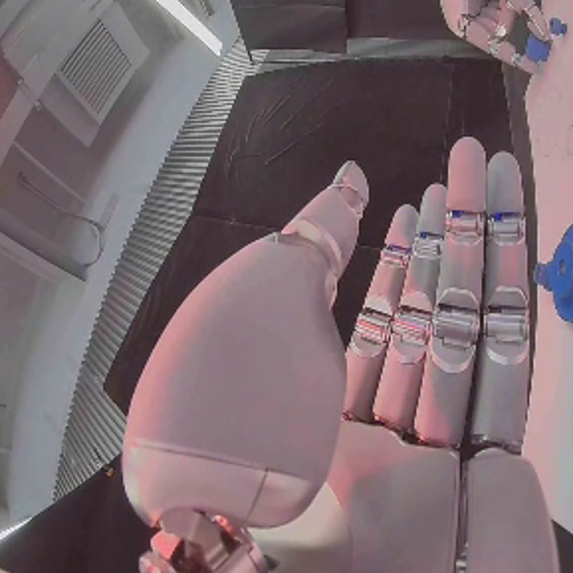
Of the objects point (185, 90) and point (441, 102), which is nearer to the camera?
point (441, 102)

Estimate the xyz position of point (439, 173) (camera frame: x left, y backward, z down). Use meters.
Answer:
(-0.455, -0.694, -0.271)

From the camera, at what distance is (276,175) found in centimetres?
101.7

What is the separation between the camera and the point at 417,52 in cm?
88.8

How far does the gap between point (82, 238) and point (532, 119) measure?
7.308ft

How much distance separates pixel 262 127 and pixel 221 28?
1.482 m

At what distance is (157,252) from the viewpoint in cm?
130.6

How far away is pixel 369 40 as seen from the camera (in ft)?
3.356

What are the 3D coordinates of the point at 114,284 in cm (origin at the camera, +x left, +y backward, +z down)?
(102.0, -143.1, 0.3)

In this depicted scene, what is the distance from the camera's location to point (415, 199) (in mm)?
715

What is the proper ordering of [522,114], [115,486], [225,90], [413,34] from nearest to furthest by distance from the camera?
[522,114] → [115,486] → [413,34] → [225,90]

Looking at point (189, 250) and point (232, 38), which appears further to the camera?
point (232, 38)

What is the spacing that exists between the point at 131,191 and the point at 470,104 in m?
1.893

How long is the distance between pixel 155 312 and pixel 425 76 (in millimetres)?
1314

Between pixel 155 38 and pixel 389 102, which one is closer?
pixel 389 102

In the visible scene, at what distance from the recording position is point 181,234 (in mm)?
1188

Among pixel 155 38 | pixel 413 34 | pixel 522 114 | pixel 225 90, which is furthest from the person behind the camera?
pixel 155 38

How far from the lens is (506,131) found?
23.58 inches

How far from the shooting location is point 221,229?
3.576 feet

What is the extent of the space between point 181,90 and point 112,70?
597 mm

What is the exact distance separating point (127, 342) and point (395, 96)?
1.340 m

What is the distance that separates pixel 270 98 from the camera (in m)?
1.173

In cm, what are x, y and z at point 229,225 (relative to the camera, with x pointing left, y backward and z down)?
(23.6, -107.7, -19.8)
